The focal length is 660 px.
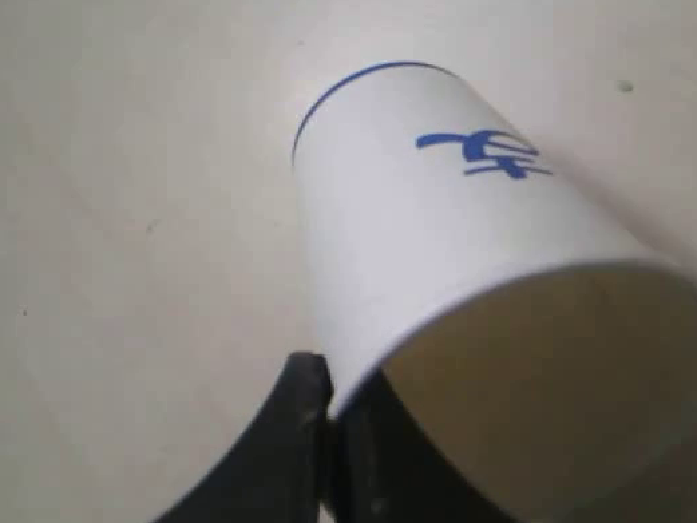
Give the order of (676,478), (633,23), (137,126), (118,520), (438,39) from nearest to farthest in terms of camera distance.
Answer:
(676,478) → (633,23) → (438,39) → (118,520) → (137,126)

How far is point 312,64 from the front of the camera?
23.2 cm

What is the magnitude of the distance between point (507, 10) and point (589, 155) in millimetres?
54

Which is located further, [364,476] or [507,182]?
[507,182]

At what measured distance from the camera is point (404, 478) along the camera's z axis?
79 mm

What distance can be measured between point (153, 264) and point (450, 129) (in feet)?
0.529

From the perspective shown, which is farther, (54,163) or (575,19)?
(54,163)

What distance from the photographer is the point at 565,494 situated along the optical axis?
0.435 ft

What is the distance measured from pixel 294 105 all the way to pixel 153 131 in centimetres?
7.0

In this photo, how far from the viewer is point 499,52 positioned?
7.77 inches

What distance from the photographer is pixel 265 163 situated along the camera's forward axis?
0.234m

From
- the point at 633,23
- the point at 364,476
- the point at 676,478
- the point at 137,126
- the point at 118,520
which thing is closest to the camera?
the point at 364,476

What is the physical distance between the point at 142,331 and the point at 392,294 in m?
0.173

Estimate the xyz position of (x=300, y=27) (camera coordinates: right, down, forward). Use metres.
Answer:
(-0.018, -0.086, 0.238)

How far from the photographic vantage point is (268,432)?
89mm

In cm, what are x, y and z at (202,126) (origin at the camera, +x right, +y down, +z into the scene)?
(-5.7, -5.3, 25.4)

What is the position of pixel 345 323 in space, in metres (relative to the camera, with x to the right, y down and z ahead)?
(0.000, 0.010, 0.106)

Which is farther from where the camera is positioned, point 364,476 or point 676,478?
point 676,478

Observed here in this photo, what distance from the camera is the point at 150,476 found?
235 millimetres

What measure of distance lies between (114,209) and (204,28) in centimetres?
8.3

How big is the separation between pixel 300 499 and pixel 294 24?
201 millimetres

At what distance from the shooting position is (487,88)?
7.76 inches

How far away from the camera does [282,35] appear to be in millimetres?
241
